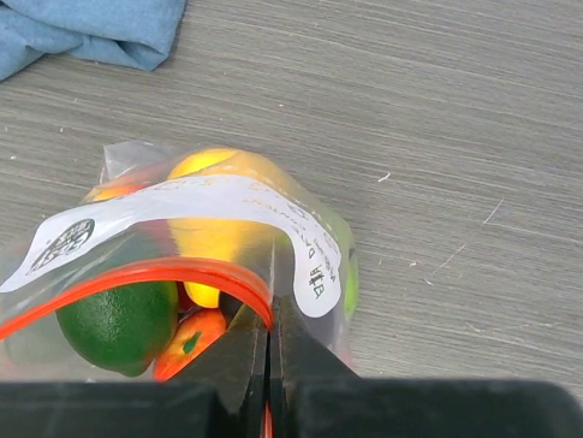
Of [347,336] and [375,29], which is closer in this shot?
[347,336]

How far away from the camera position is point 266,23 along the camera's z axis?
40.7 cm

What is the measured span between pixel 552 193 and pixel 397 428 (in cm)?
41.6

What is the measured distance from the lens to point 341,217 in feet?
1.220

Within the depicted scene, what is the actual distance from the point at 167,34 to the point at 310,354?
0.340 m

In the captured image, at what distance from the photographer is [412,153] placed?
0.390m

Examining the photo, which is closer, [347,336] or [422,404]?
[422,404]

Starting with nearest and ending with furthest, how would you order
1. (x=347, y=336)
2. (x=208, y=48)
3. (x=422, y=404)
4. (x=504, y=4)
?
1. (x=422, y=404)
2. (x=347, y=336)
3. (x=208, y=48)
4. (x=504, y=4)

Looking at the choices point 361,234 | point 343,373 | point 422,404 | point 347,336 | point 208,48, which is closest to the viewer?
point 422,404

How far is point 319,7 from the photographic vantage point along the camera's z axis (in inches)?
16.33

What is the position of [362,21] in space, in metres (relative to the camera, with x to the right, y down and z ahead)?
(0.060, -0.169, 0.415)

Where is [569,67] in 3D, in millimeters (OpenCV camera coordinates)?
(240, -130, 421)

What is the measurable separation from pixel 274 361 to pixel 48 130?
0.348 m

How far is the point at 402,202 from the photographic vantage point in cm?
37.9

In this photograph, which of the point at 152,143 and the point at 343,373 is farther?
the point at 152,143

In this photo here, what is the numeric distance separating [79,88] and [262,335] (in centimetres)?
34.4

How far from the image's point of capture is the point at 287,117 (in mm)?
388

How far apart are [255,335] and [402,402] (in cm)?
7.5

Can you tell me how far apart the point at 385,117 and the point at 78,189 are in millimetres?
251

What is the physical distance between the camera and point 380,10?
419 mm

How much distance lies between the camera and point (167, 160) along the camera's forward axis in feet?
1.207

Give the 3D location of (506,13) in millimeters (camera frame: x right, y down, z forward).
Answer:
(189, -179, 429)

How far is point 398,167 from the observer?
0.386 metres
